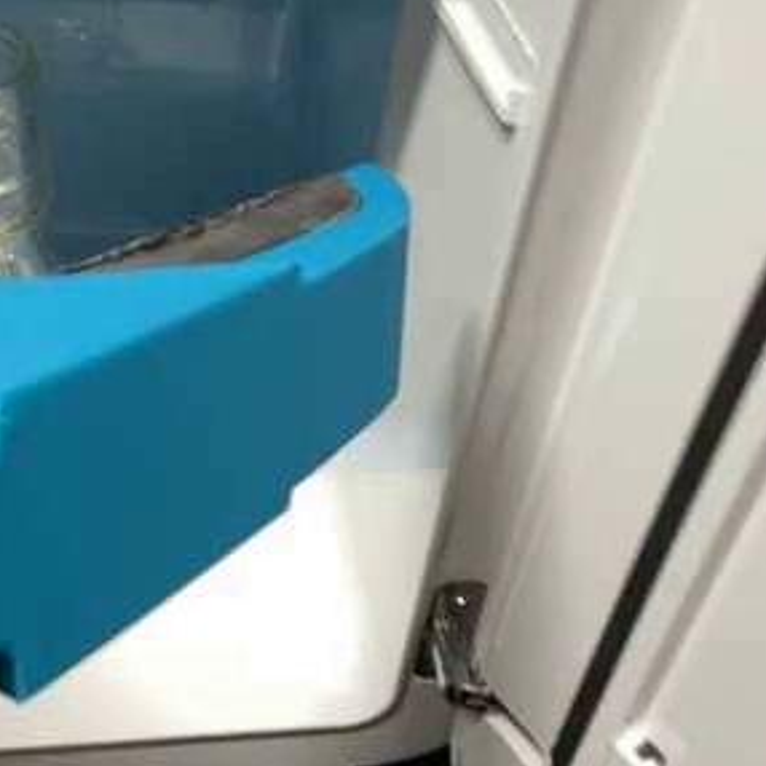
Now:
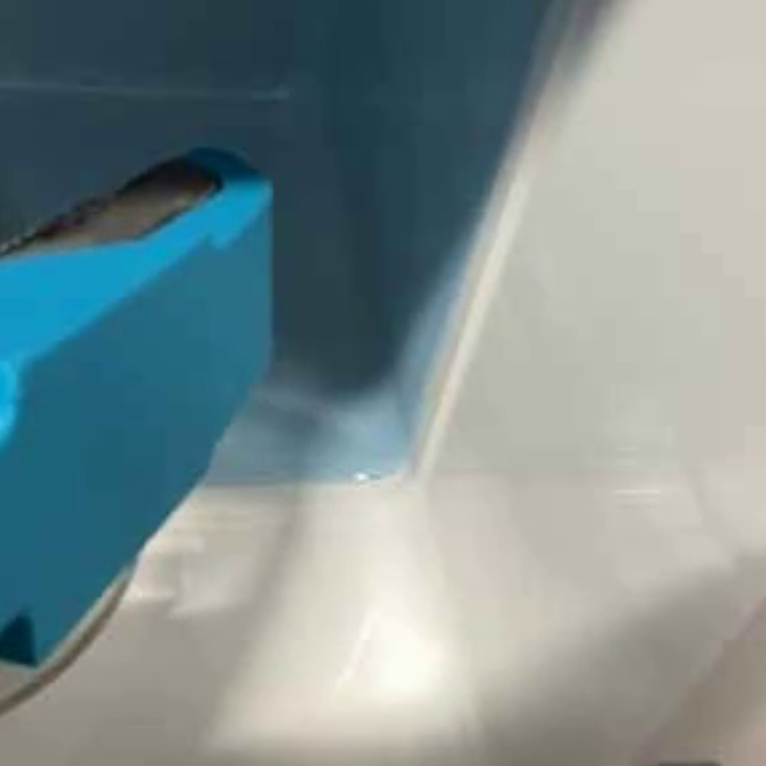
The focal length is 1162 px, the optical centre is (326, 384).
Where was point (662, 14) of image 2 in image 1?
[405, 155]
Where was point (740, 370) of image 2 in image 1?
[444, 330]
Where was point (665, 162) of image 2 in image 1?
[412, 230]
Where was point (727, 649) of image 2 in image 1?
[456, 485]
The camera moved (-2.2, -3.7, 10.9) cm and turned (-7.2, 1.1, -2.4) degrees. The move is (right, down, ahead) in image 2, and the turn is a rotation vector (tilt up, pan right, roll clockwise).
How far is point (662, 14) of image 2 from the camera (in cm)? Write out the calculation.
In image 1: (405, 155)
Lens distortion: small
With the camera's turn undone = (405, 155) rotated by (7.2, -1.1, 2.4) degrees = (398, 2)
Parallax in x = 398 - 662 = -264 px
Pixels from centre = 398 - 326 = 72 px
Depth = (focal length * move right - pixels from centre * move ahead) / parallax = (1162 * (-2.2) - 72 * 10.9) / (-264) = (-2556.4 - 784.8) / (-264) = -3341.2 / (-264) = 12.7 cm
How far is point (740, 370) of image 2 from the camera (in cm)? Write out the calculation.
In image 1: (444, 330)
Lens distortion: small
With the camera's turn undone = (444, 330) rotated by (7.2, -1.1, 2.4) degrees = (428, 187)
Parallax in x = 428 - 740 = -312 px
Pixels from centre = 428 - 326 = 102 px
Depth = (focal length * move right - pixels from centre * move ahead) / parallax = (1162 * (-2.2) - 102 * 10.9) / (-312) = (-2556.4 - 1111.8) / (-312) = -3668.2 / (-312) = 11.8 cm
